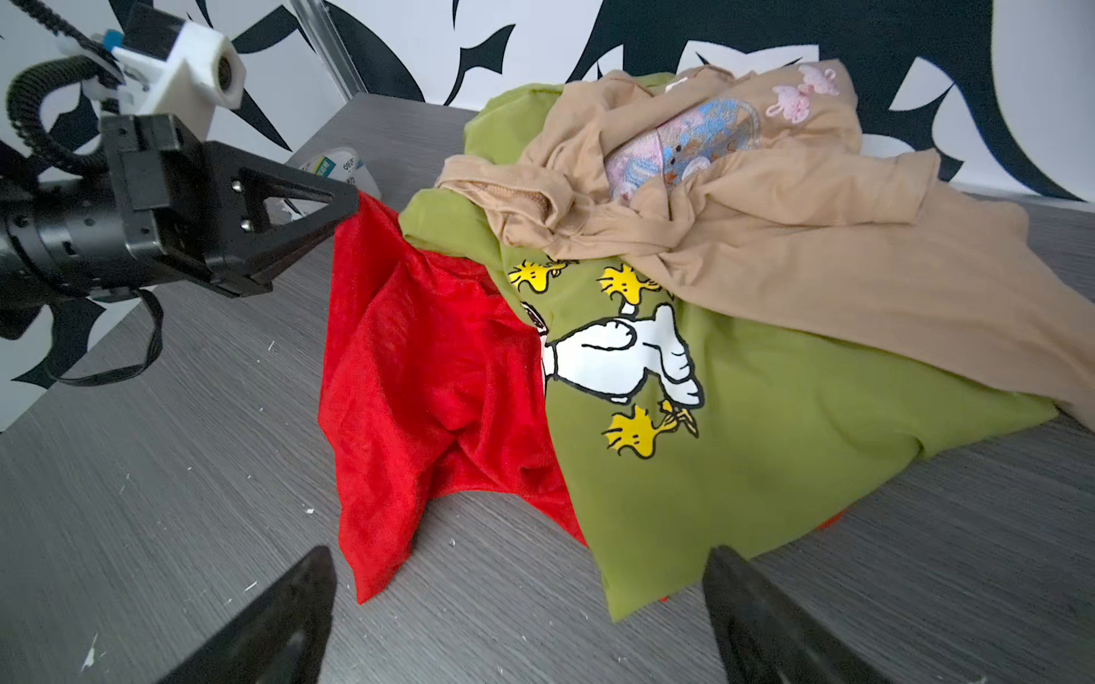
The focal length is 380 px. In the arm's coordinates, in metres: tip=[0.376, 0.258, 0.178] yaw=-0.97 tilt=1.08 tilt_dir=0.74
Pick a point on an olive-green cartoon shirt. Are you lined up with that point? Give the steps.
Olive-green cartoon shirt: at (740, 451)
Where the gripper would land if it went straight down: (588, 595)
Gap right in the picture ~ 0.089 m
Gap up in the picture ~ 0.056 m
Picture right, in the arm's axes = (cos(yaw), sin(yaw)) = (cos(-0.97), sin(-0.97)) = (0.565, -0.825)
Picture up, in the arm's axes = (-sin(yaw), cos(yaw)) = (0.825, 0.565)
Move = gap right * picture right + gap up * picture up = 0.089 * (0.565, -0.825) + 0.056 * (0.825, 0.565) = (0.096, -0.042) m
New position = tip + move = (0.376, 0.258) + (0.096, -0.042) = (0.472, 0.216) m
Distance to move = sqrt(0.096**2 + (-0.042)**2) = 0.105 m
Lined up (within 0.02 m)? 0.105 >= 0.02, so no
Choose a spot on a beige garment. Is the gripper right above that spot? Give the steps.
Beige garment: at (830, 267)
Where the gripper would land if it went straight down: (588, 595)
Gap right in the picture ~ 0.170 m
Gap up in the picture ~ 0.156 m
Picture right, in the arm's axes = (cos(yaw), sin(yaw)) = (cos(-0.97), sin(-0.97)) = (0.565, -0.825)
Picture up, in the arm's axes = (-sin(yaw), cos(yaw)) = (0.825, 0.565)
Move = gap right * picture right + gap up * picture up = 0.170 * (0.565, -0.825) + 0.156 * (0.825, 0.565) = (0.225, -0.052) m
New position = tip + move = (0.376, 0.258) + (0.225, -0.052) = (0.601, 0.206) m
Distance to move = sqrt(0.225**2 + (-0.052)**2) = 0.231 m
Lined up (within 0.02 m)? 0.231 >= 0.02, so no
